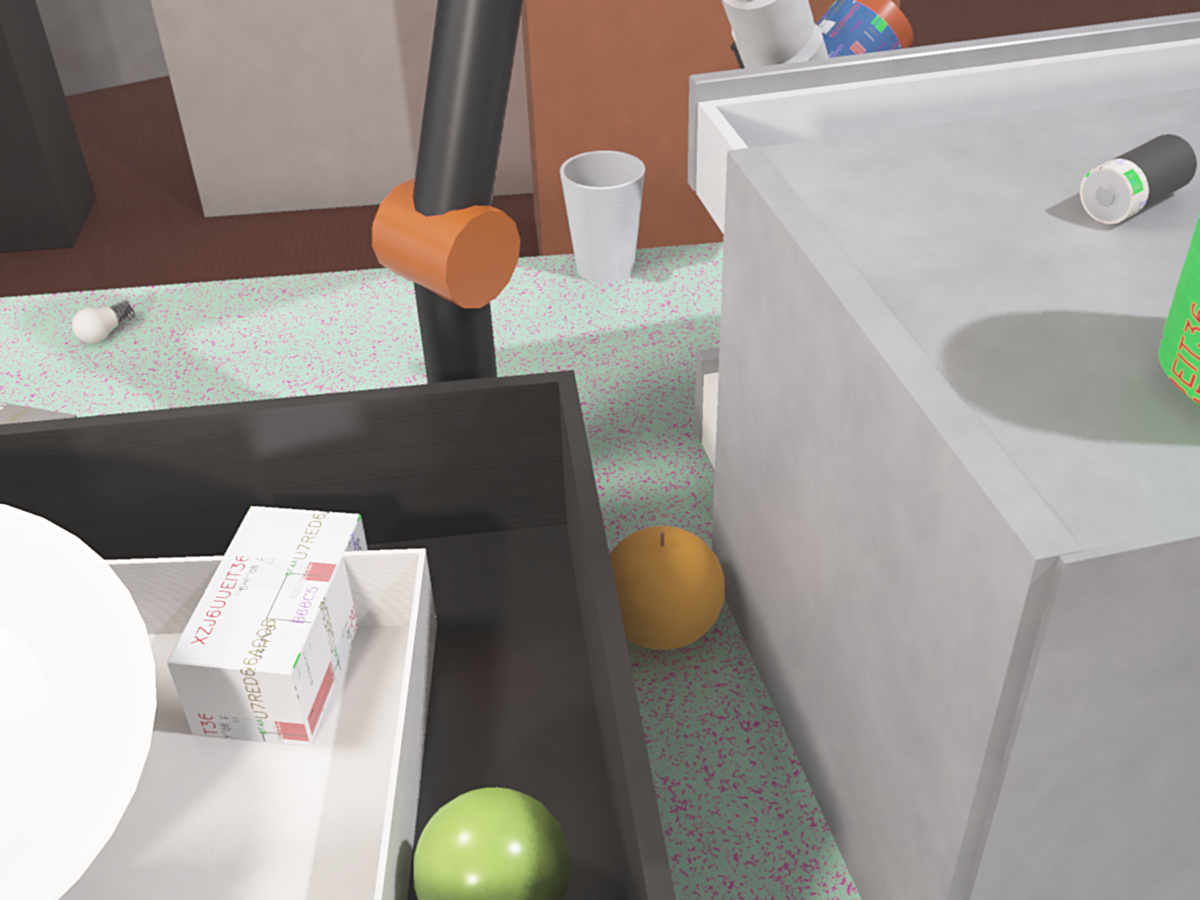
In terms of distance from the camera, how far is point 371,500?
80.1 cm

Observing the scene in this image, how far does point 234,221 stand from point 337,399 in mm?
1925

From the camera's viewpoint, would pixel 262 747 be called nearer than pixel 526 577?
Yes

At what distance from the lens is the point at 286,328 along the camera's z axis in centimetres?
103.8

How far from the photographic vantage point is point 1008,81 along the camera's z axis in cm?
77.9

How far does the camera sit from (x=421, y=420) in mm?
766

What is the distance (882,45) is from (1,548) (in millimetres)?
727

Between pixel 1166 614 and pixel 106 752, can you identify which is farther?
pixel 106 752

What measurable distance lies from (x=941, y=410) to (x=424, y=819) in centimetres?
36.4

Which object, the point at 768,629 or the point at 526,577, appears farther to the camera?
the point at 526,577

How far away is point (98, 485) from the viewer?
0.766 meters

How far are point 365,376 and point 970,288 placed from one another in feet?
1.885

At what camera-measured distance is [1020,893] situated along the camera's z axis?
0.513 m

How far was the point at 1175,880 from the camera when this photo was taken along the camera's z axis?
539 millimetres

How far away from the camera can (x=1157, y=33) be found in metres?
0.793

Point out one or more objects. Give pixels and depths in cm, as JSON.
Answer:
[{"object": "cup", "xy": [603, 212], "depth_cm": 102.9}, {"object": "box", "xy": [270, 628], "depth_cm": 67.9}]

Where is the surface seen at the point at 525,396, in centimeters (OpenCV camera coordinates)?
(-4.6, -3.3, 76.5)

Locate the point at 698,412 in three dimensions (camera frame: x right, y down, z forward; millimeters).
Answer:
(68, -26, 863)
